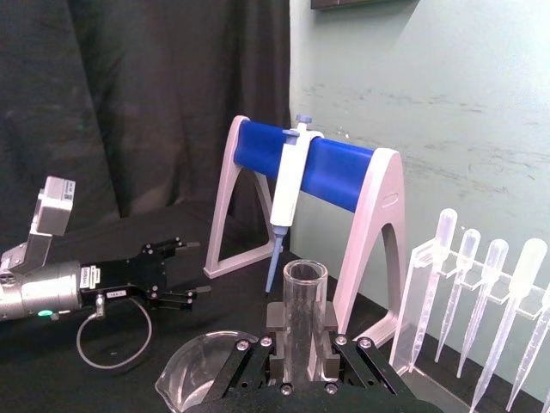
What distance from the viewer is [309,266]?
149 millimetres

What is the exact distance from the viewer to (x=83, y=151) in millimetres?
727

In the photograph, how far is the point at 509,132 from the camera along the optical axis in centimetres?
58.8

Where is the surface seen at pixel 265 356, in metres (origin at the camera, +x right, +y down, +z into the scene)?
(-0.004, 0.058, 0.131)

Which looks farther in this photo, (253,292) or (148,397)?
(253,292)

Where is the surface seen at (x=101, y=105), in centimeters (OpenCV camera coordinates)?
(-37.2, -22.0, 72.5)

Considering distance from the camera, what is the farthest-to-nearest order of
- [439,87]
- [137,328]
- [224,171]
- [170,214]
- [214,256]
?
[170,214], [439,87], [214,256], [224,171], [137,328]

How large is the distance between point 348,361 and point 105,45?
780 millimetres

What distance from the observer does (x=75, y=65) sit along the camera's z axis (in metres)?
0.661

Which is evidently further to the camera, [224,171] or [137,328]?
[224,171]

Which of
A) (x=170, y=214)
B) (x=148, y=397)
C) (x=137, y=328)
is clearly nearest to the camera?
(x=148, y=397)

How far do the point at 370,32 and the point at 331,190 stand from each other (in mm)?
523

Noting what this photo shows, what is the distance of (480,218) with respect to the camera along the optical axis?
0.666m

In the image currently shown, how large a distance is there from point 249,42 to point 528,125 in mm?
587

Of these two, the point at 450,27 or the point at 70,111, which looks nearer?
the point at 450,27

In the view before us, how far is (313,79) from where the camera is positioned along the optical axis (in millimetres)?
902

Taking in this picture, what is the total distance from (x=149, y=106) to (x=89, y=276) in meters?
0.500

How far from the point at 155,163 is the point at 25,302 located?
1.730ft

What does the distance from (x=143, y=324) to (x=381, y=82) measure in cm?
67.7

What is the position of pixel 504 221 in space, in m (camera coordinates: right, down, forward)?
(0.435, 0.027, 0.633)

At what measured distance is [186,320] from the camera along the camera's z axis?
0.513 m

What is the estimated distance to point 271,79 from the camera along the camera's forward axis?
83.4 cm

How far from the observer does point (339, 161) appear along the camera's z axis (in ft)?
1.269
